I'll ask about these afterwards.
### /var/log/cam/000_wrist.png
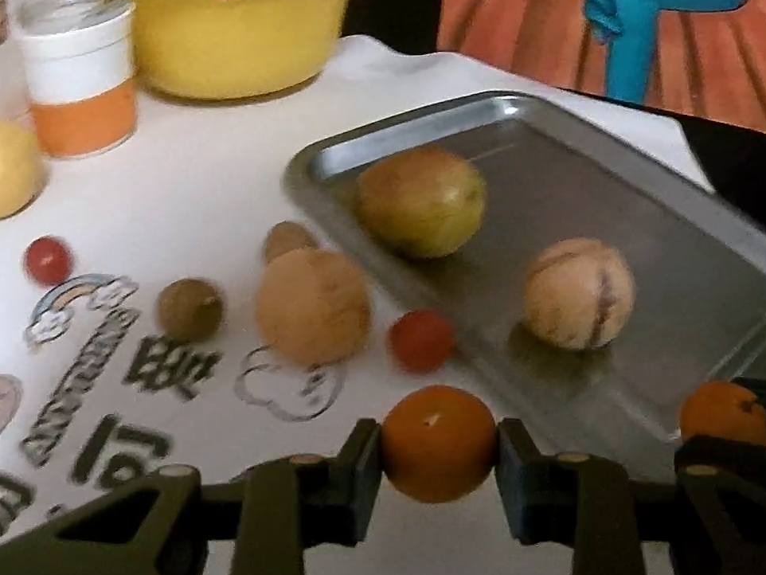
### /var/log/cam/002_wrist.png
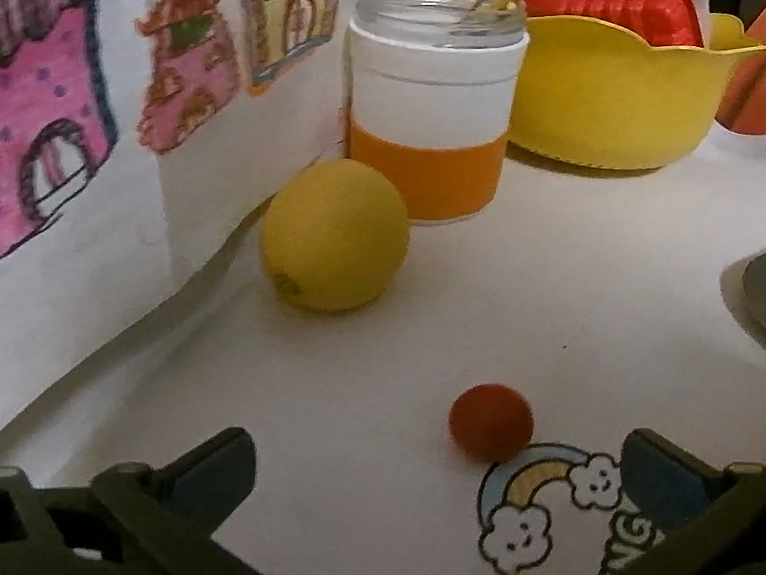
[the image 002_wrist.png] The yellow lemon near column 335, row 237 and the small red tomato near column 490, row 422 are 8.3 centimetres apart.
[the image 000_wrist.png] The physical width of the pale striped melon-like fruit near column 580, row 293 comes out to 4.6 centimetres.
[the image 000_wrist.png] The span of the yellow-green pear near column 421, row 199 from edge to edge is 6.3 centimetres.
